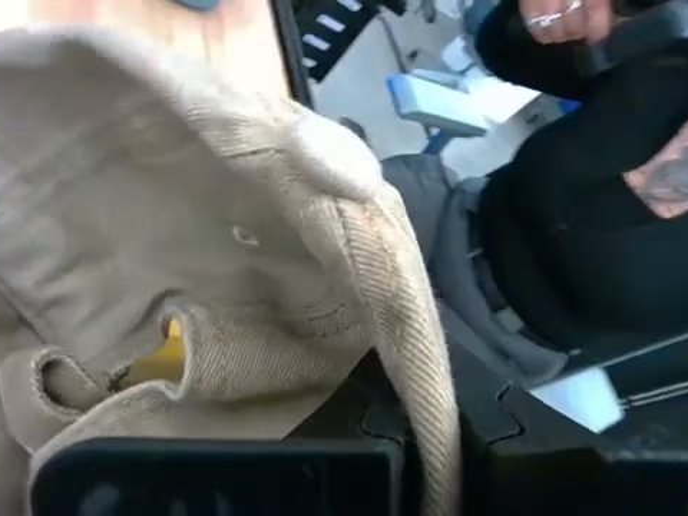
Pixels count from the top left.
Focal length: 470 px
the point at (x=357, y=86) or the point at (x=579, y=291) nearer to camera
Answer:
the point at (x=579, y=291)
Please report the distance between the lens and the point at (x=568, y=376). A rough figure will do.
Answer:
28 inches
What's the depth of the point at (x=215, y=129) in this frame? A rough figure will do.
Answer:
4 inches
